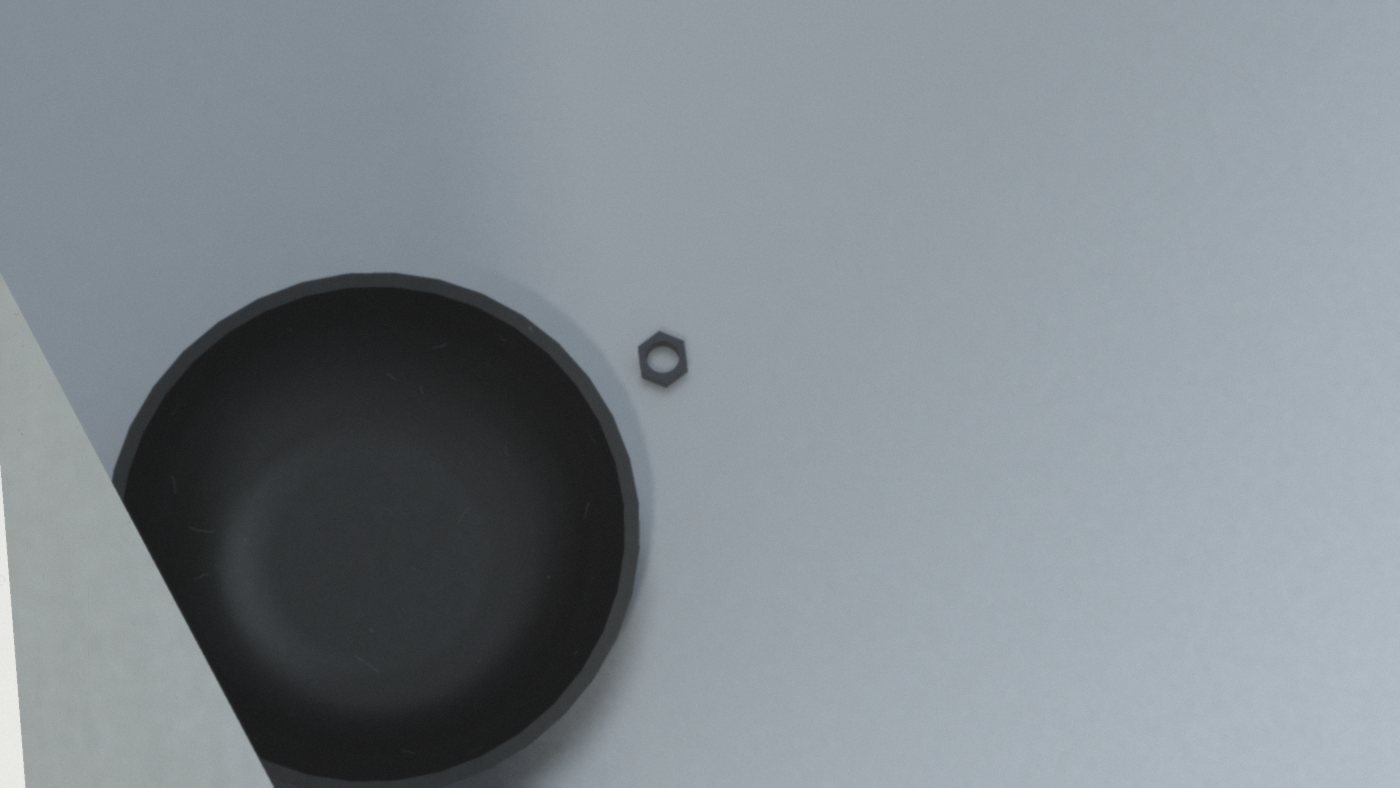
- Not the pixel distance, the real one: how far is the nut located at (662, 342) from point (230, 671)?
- approx. 11.2 cm
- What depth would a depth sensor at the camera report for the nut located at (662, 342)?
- approx. 107.7 cm
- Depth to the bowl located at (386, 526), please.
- approx. 106.8 cm
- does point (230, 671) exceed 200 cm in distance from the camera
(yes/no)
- no
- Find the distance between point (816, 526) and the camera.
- approx. 107.2 cm
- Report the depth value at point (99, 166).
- approx. 108.9 cm
